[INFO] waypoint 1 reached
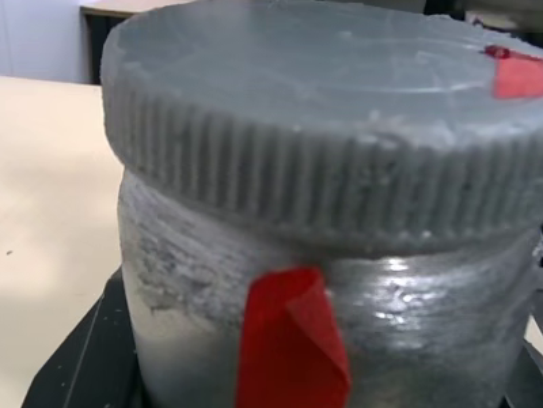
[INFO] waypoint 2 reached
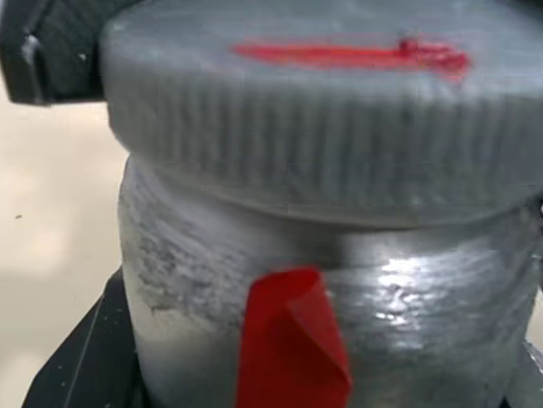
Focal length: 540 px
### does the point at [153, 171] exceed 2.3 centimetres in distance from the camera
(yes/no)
yes

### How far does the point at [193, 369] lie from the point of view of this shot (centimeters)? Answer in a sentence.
Seen from the camera, the point at [193, 369] lies at a depth of 5.5 centimetres.

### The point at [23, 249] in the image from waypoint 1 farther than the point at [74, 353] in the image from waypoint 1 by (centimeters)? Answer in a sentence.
The depth of the point at [23, 249] in the image from waypoint 1 exceeds that of the point at [74, 353] in the image from waypoint 1 by 30.8 centimetres.

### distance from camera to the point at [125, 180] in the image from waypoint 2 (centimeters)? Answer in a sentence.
The point at [125, 180] in the image from waypoint 2 has a depth from the camera of 6.0 centimetres.

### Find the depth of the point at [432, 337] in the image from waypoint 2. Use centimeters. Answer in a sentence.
The point at [432, 337] in the image from waypoint 2 has a depth from the camera of 5.4 centimetres.

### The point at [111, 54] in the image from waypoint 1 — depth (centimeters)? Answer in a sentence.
In camera coordinates, the point at [111, 54] in the image from waypoint 1 has a depth of 5.9 centimetres.

